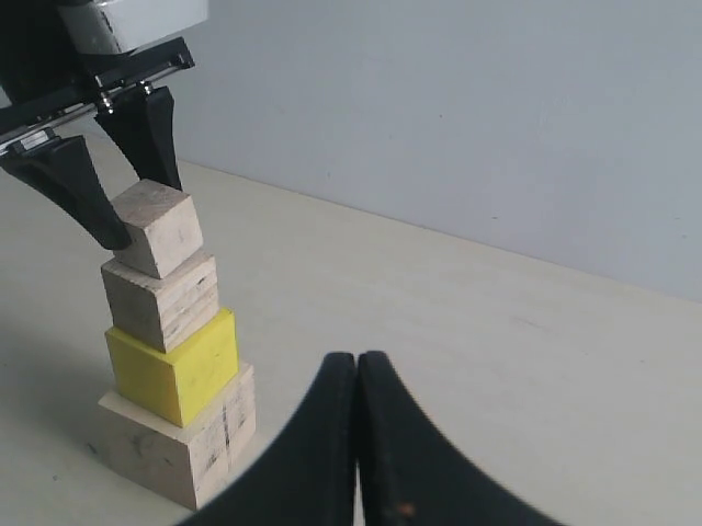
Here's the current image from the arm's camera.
**Quick one: depth of the yellow cube @ (x=173, y=384)?
Options: 157 centimeters | 35 centimeters | 74 centimeters**
35 centimeters

**narrower than 9 centimeters, the small wood cube @ (x=157, y=214)?
Options: Yes | No**
Yes

